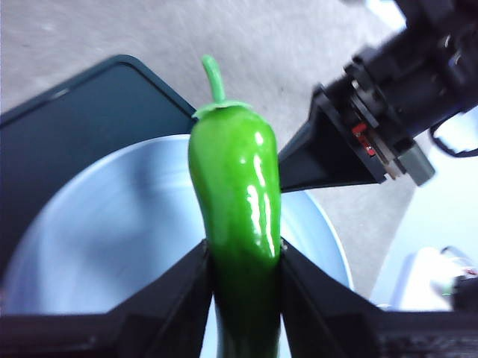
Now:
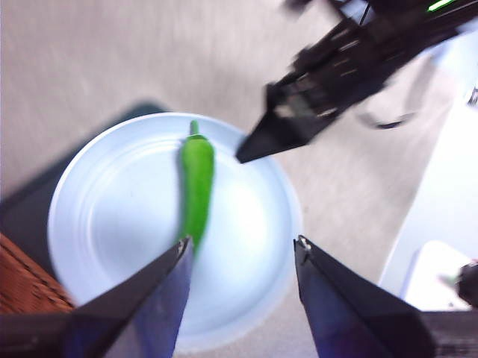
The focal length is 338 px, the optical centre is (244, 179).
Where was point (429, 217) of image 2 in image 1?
[424, 221]
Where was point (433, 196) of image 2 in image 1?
[428, 199]
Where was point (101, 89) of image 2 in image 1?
[69, 37]
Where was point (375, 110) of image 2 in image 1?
hidden
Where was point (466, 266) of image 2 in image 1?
[461, 278]
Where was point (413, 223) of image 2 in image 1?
[408, 226]
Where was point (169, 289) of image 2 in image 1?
on the gripper
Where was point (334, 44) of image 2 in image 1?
moved
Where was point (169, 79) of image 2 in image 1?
[153, 35]
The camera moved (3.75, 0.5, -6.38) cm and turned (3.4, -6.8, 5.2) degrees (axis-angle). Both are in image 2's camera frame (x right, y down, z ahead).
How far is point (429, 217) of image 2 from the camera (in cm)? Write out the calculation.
In image 1: (424, 221)
Lens distortion: small
Corrected for the turn = (424, 221) rotated by (-3.4, 6.8, -5.2) degrees = (485, 226)
Shift in x = 485 − 429 = 56 px
Pixels from centre = 485 − 244 = 241 px
Depth = (focal length × move right − pixels from centre × move ahead) ÷ shift = (338 × 3.75 − 241 × (-6.38)) ÷ 56 = (1267.5 − (-1537.58)) ÷ 56 = 2805.08 ÷ 56 = 50.1 cm
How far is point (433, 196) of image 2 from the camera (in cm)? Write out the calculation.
In image 1: (428, 199)
Lens distortion: small
Corrected for the turn = (428, 199) rotated by (-3.4, 6.8, -5.2) degrees = (487, 201)
Shift in x = 487 − 433 = 54 px
Pixels from centre = 487 − 244 = 243 px
Depth = (focal length × move right − pixels from centre × move ahead) ÷ shift = (338 × 3.75 − 243 × (-6.38)) ÷ 54 = (1267.5 − (-1550.34)) ÷ 54 = 2817.84 ÷ 54 = 52.2 cm
